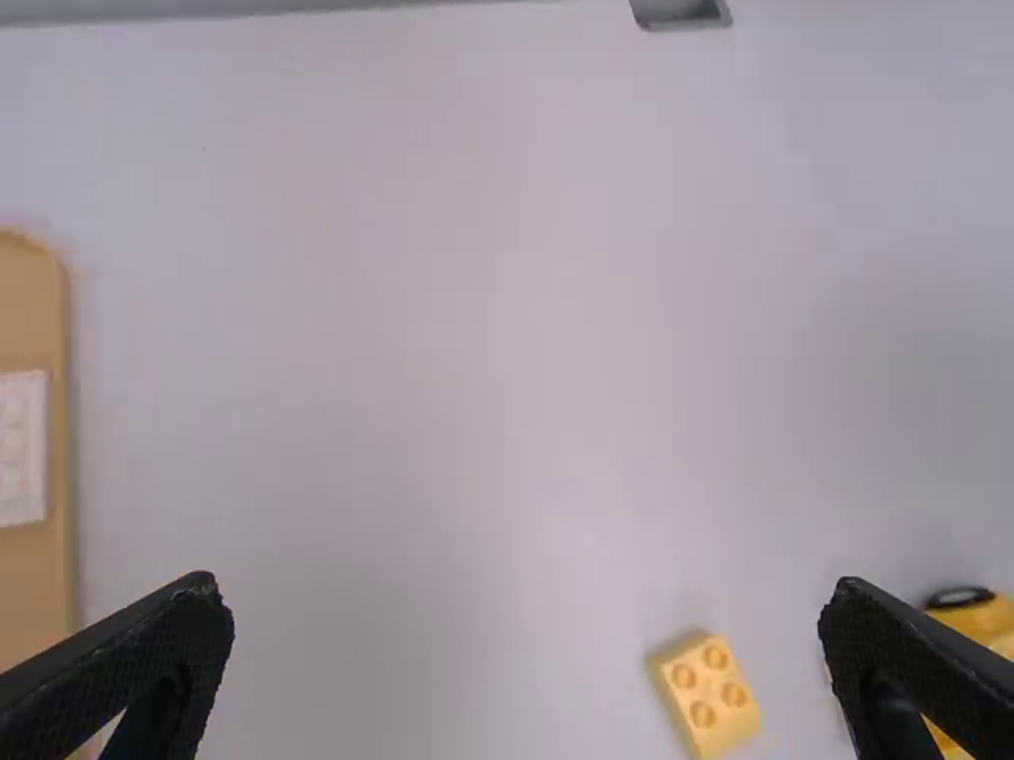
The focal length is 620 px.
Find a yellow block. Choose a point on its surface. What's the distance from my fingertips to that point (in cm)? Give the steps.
Where the fingertips would meet: at (523, 610), depth ≈ 9.5 cm
Yellow block: at (705, 694), depth ≈ 25.8 cm
Forward = object depth − fingertip depth = 25.8 − 9.5 = 16.3 cm
Right of the fingertips ≈ 7.7 cm
Down from the fingertips ≈ 9.5 cm
Straight-line distance = √(forward² + right² + down²) = √(16.3² + 7.7² + 9.5²) = 20.4 cm
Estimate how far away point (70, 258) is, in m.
0.293
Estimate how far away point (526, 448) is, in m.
0.297
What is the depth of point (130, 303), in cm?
29.1
